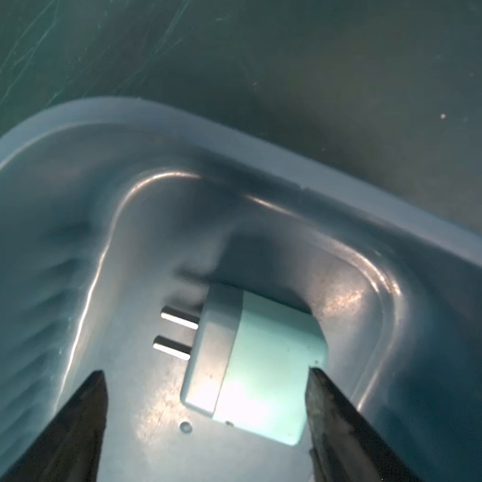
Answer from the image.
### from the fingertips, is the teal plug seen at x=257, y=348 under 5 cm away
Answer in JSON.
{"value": true}

